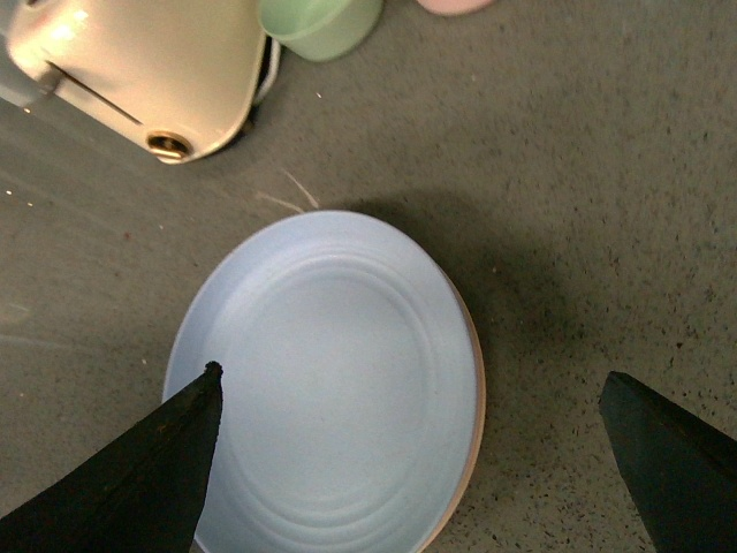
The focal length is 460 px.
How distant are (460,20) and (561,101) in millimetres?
113

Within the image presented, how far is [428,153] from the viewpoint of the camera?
0.320m

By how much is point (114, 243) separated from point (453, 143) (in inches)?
14.28

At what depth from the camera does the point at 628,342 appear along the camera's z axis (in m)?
0.229

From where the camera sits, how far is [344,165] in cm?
35.3

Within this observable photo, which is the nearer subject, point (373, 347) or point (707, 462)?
point (707, 462)

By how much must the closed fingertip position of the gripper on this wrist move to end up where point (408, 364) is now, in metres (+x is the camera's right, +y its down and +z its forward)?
(0.015, 0.025, 0.164)

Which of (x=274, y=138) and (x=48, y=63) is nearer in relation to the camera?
(x=48, y=63)

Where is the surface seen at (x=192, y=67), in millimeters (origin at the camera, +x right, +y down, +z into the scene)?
(-137, -167, 353)

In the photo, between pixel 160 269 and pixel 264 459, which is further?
pixel 160 269

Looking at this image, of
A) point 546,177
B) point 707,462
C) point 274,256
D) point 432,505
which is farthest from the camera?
point 274,256

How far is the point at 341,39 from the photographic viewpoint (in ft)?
1.218

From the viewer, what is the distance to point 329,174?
1.174ft

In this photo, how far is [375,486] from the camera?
25.0cm

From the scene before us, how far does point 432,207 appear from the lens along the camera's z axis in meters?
0.306

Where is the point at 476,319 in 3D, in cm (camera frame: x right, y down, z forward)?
(6.3, 2.2, 26.8)

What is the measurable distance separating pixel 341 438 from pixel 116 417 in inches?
9.44

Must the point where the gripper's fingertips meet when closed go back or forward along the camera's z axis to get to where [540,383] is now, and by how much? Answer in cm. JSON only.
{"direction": "forward", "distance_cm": 14.2}

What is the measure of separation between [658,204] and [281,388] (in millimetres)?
244

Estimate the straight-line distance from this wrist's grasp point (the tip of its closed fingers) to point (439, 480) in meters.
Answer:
0.148

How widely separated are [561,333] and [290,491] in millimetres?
181

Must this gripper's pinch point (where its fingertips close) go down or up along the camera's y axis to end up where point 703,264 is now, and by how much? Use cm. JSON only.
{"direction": "up", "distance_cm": 3.1}

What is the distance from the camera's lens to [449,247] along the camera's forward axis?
0.957ft

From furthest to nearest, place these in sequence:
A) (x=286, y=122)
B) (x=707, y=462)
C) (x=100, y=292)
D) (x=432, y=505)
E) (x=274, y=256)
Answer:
(x=100, y=292) → (x=286, y=122) → (x=274, y=256) → (x=432, y=505) → (x=707, y=462)

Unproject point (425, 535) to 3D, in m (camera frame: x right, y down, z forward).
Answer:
(0.026, 0.114, 0.206)

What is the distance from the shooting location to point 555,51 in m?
0.297

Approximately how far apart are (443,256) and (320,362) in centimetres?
10.4
